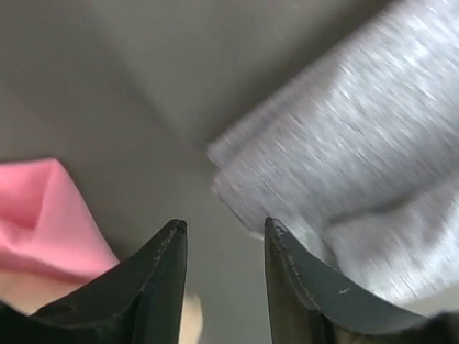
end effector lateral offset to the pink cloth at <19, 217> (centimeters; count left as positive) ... 8
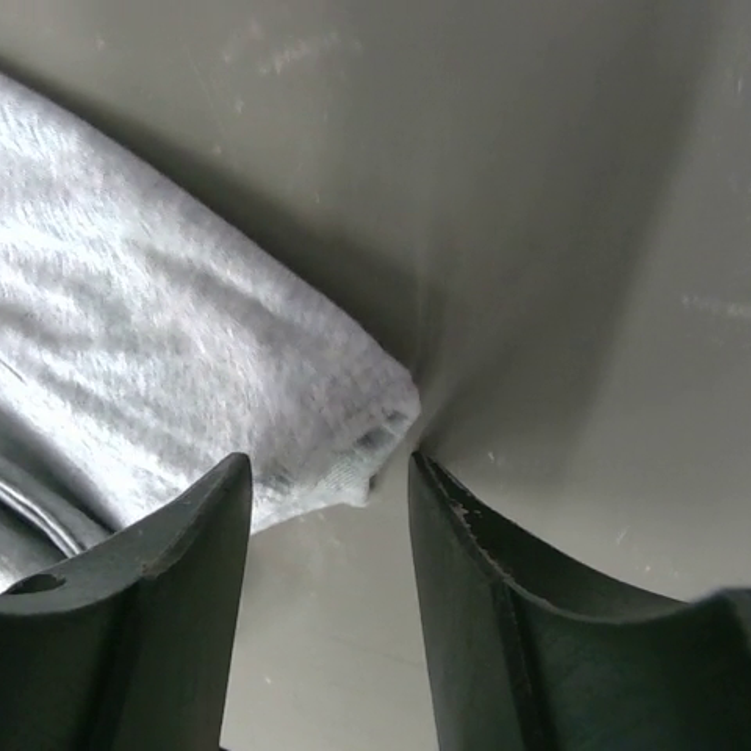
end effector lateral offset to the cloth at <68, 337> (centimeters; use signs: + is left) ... 7
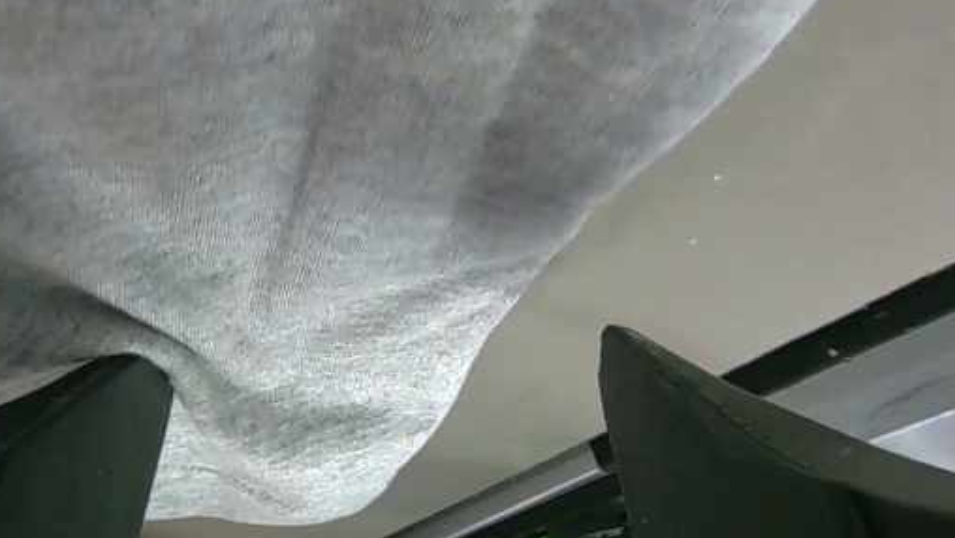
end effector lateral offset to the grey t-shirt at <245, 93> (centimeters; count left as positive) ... 2
